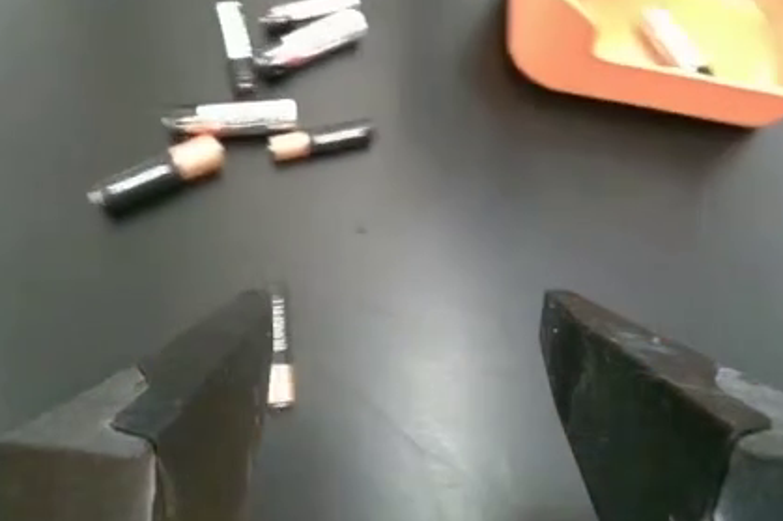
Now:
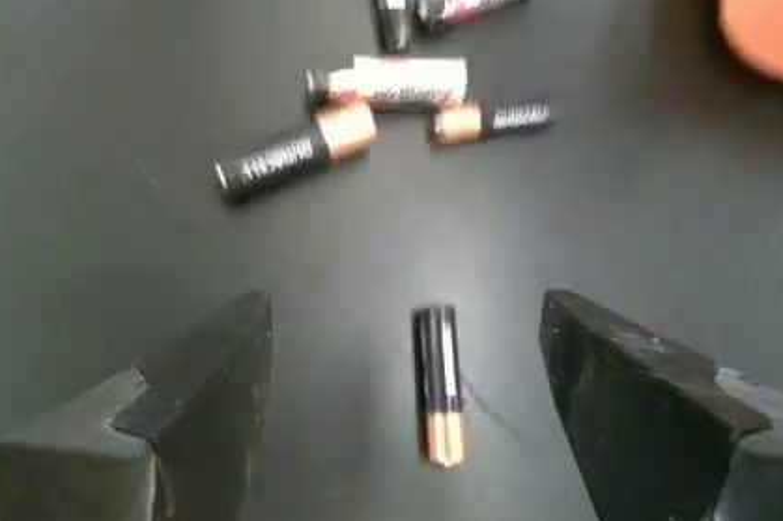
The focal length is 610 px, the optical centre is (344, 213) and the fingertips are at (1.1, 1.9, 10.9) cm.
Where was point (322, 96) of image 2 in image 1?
[179, 128]
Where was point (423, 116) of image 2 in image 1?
[262, 139]
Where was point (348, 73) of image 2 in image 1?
[196, 110]
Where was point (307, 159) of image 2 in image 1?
[165, 179]
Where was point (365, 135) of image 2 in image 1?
[211, 157]
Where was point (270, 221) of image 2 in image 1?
[140, 230]
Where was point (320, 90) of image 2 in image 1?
[176, 124]
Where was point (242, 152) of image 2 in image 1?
[113, 177]
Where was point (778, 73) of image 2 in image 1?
[552, 87]
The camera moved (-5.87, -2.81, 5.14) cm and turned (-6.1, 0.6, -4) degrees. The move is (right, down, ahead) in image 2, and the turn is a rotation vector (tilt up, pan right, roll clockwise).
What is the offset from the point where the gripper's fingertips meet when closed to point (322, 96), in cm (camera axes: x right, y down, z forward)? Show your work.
In image 1: (179, 128)
Lens distortion: small
Corrected for the turn = (179, 128) rotated by (6.1, -0.6, 4) degrees = (177, 48)
Shift in x = 177 − 322 = -145 px
Pixels from centre = 177 − 344 = -167 px
Depth = (focal length × move right − pixels from centre × move ahead) / shift = (610 × (-5.87) − (-167) × 5.14) / (-145) = (-3580.7 − (-858.38)) / (-145) = -2722.32 / (-145) = 18.8 cm
Right of the camera = (x − centre x) × depth / focal length = (322 − 344) × 18.8 / 610 = -0.7 cm
Down from the camera = (y − centre y) × depth / focal length = (96 − 213) × 18.8 / 610 = -3.6 cm
Offset = (right, down, depth) − fingertips = (-0.7, -3.6, 18.8) − (1.1, 1.9, 10.9) = (-1.8, -5.5, 7.9) cm
Would the fingertips close on that exact spot? no
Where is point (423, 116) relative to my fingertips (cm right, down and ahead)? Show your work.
In image 1: (262, 139)
Lens distortion: small
Corrected for the turn = (262, 139) rotated by (6.1, -0.6, 4) degrees = (262, 66)
Shift in x = 262 − 423 = -161 px
Pixels from centre = 262 − 344 = -82 px
Depth = (focal length × move right − pixels from centre × move ahead) / shift = (610 × (-5.87) − (-82) × 5.14) / (-161) = (-3580.7 − (-421.48)) / (-161) = -3159.22 / (-161) = 19.6 cm
Right of the camera = (x − centre x) × depth / focal length = (423 − 344) × 19.6 / 610 = 2.5 cm
Down from the camera = (y − centre y) × depth / focal length = (116 − 213) × 19.6 / 610 = -3.1 cm
Offset = (right, down, depth) − fingertips = (2.5, -3.1, 19.6) − (1.1, 1.9, 10.9) = (1.4, -5.0, 8.7) cm
Would the fingertips close on that exact spot? no
